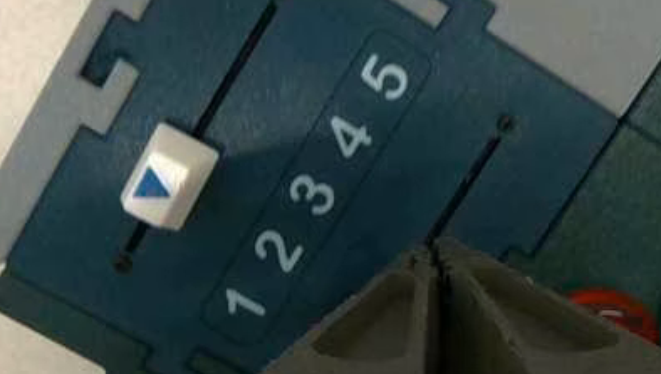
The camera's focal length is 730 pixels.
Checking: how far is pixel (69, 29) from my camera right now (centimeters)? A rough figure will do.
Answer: Pixel (69, 29) sits about 24 cm away.
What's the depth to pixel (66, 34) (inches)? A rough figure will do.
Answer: Approximately 10 in.
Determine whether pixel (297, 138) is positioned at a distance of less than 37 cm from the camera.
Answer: Yes
